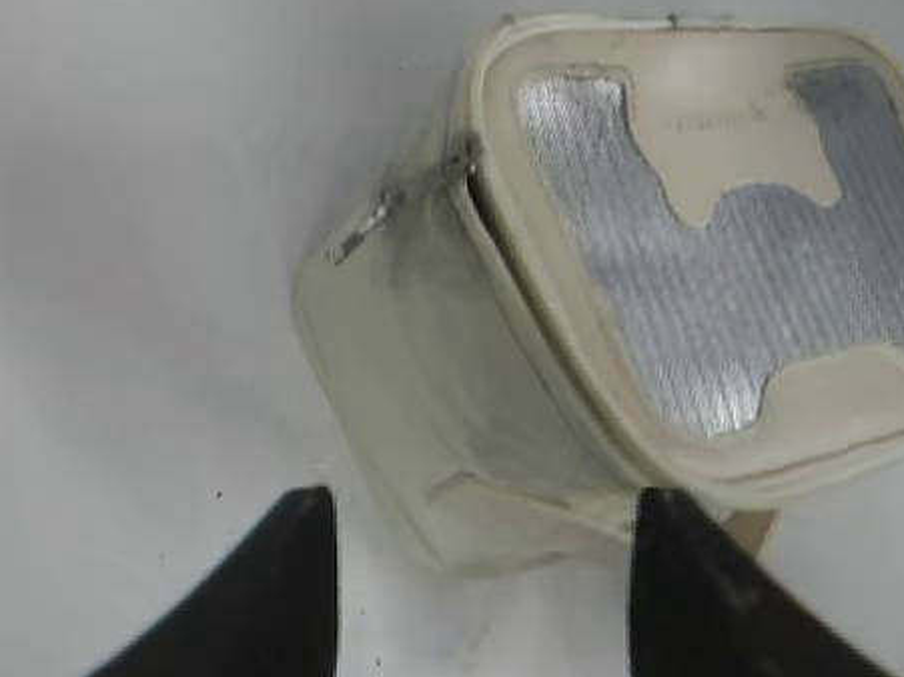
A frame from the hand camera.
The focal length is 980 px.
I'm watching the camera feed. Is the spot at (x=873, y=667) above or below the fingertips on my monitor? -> The spot at (x=873, y=667) appears below the fingertips in the photo.
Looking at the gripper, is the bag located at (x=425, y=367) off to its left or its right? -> My answer: left.
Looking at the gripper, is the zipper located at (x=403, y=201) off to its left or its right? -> My answer: left.
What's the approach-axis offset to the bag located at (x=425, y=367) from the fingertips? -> That'd be 16.4 cm.
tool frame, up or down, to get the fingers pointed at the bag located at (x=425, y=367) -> Shift down.
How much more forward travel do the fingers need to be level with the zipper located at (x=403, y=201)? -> I'd say 16.6 cm.
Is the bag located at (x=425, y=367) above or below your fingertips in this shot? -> The bag located at (x=425, y=367) appears above the fingertips in the shot.
